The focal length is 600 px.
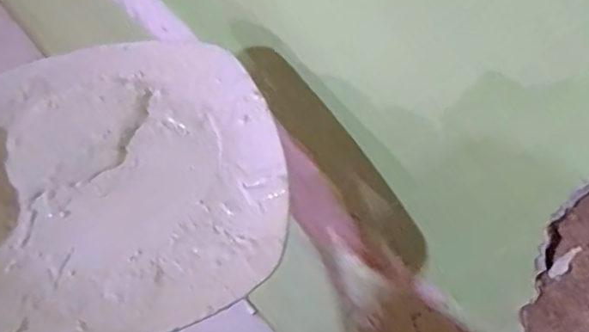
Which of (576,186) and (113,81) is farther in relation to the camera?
(113,81)

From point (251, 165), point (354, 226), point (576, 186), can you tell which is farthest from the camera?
point (354, 226)

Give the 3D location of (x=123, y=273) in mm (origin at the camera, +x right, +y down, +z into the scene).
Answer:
(-115, 71, 395)

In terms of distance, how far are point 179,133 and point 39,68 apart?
12.0 centimetres

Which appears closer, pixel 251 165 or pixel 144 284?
pixel 144 284

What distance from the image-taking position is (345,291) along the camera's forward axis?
744 mm

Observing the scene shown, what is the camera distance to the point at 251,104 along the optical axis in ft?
1.490

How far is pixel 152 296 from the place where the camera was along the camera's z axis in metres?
0.383

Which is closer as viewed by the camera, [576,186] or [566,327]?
[576,186]

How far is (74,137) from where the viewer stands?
443mm

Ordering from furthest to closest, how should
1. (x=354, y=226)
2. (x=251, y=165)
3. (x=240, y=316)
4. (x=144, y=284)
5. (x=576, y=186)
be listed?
1. (x=240, y=316)
2. (x=354, y=226)
3. (x=251, y=165)
4. (x=144, y=284)
5. (x=576, y=186)

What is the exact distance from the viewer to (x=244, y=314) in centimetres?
151.3

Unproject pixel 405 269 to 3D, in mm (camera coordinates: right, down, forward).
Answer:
(103, 96, 558)

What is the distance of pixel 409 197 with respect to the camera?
49.6cm

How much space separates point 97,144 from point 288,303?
3.733ft

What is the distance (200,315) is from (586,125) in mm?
236

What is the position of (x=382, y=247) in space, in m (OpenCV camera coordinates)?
(0.083, 0.077, 0.571)

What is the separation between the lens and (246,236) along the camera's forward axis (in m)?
0.408

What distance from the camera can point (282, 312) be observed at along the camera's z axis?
1508 mm

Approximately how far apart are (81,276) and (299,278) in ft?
3.793

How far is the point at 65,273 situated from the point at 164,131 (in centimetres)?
12.7

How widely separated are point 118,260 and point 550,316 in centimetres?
30.5

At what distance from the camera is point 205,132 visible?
1.496 feet
